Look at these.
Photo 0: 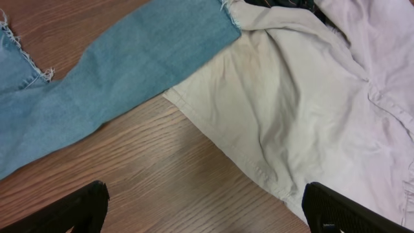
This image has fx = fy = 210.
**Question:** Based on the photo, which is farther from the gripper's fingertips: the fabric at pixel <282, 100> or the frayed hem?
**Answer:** The frayed hem.

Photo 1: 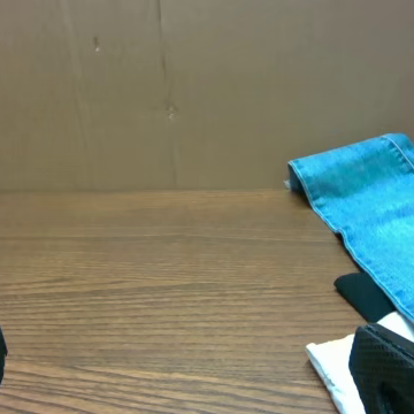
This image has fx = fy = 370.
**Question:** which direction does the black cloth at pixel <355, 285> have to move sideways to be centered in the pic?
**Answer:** Left.

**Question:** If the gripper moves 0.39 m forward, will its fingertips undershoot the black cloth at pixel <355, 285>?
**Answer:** No.

